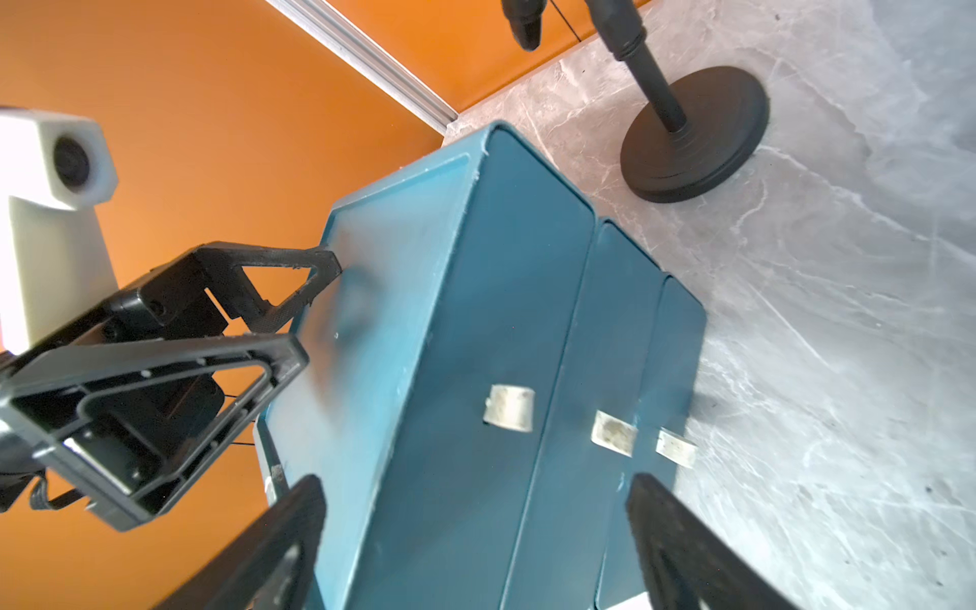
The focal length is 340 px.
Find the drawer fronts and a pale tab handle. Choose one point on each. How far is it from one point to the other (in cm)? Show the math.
Drawer fronts: pixel (501, 316), depth ≈ 13.2 cm
Pale tab handle: pixel (507, 406), depth ≈ 12.5 cm
Gap in the image plane ≈ 3.0 cm
Depth gap = 13.2 - 12.5 = 0.7 cm
Distance = sqrt(gap in the image plane^2 + depth gap^2) = sqrt(3.0^2 + 0.7^2) = 3.1 cm
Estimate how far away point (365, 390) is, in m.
0.144
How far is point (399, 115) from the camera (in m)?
0.716
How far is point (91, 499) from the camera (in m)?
0.121
